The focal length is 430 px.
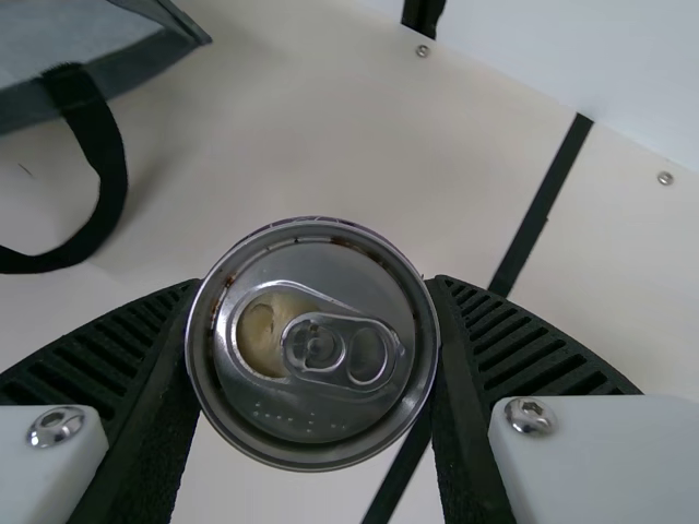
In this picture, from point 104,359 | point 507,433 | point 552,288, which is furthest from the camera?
point 552,288

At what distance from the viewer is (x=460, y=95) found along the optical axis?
408 mm

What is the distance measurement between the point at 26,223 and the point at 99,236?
0.223 feet

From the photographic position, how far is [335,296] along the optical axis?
0.095 metres

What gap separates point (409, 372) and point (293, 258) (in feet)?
0.117

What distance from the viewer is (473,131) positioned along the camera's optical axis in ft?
1.309

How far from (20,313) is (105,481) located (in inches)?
14.41

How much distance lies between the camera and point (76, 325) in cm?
34.4

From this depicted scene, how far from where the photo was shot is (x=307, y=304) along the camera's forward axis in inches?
3.72

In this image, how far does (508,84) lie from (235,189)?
27.8cm

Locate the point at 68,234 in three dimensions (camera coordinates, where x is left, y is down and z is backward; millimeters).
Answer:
(241, -23, -363)

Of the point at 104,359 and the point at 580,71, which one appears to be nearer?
the point at 104,359

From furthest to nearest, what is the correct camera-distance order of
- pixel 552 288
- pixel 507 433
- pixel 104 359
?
pixel 552 288, pixel 104 359, pixel 507 433

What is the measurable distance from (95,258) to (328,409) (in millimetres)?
340

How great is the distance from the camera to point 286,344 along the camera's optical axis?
9.2 cm

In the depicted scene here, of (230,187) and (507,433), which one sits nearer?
(507,433)

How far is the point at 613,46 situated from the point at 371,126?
0.667 feet

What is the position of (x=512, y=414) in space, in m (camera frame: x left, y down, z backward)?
(-0.025, 0.023, -0.065)

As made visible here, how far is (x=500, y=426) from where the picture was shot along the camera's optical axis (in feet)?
0.211

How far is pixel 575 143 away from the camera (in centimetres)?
39.9

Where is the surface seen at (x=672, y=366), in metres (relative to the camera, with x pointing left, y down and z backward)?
(-0.265, 0.086, -0.349)

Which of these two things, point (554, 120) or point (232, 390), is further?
point (554, 120)

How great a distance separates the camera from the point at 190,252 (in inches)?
14.24
